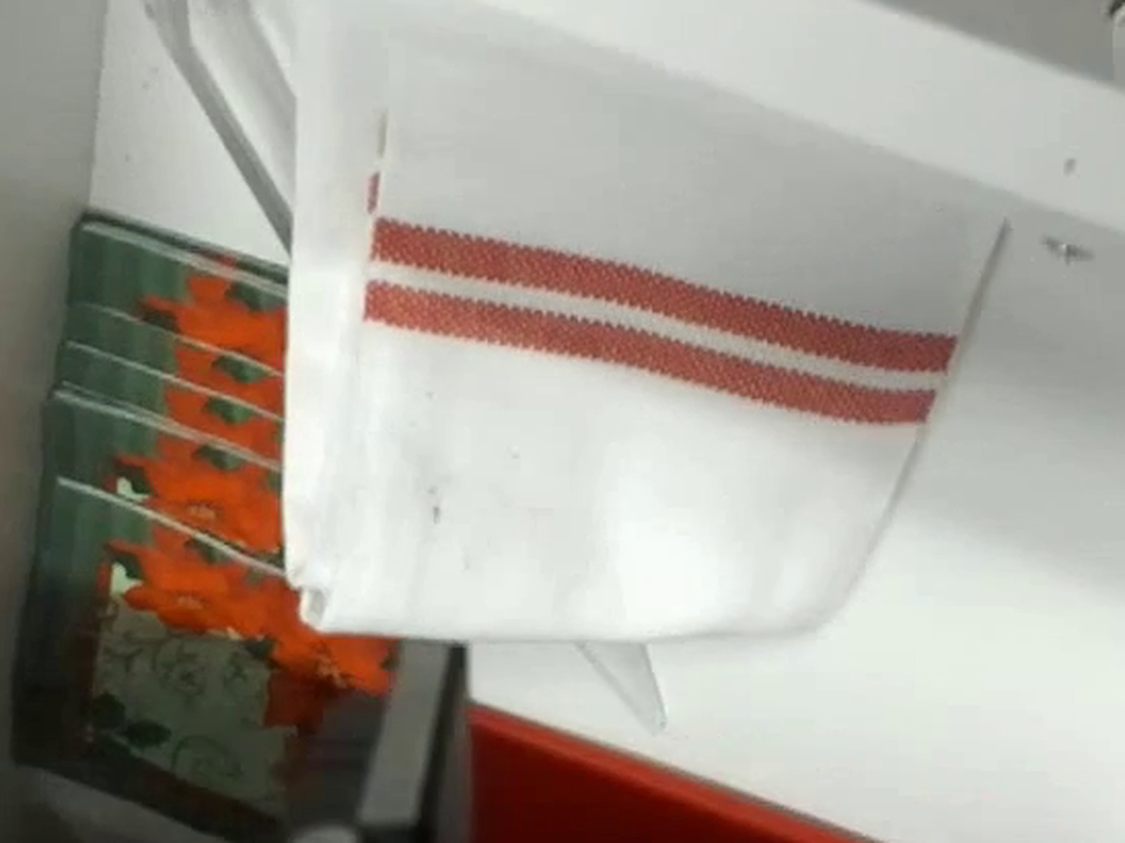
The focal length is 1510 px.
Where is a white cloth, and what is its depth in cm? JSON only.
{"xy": [636, 305], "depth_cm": 36.3}
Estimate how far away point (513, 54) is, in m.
0.34
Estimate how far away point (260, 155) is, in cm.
37.9
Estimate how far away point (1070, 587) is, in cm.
40.3
